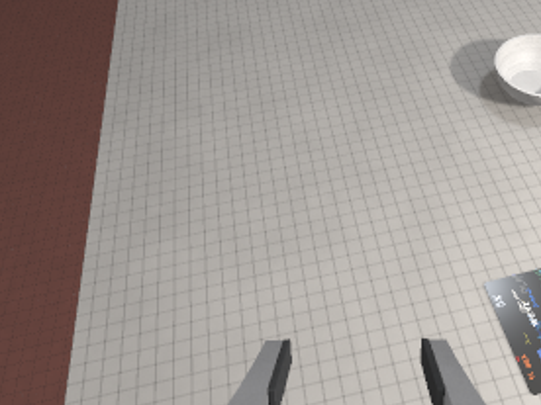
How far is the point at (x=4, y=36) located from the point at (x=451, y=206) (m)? 2.788 m
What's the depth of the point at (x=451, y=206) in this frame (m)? 0.301 m
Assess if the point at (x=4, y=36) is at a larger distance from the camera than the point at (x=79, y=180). Yes
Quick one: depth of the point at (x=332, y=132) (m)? 0.380 m
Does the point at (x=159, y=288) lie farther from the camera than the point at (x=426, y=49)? No
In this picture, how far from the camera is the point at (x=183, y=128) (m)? 0.429 m
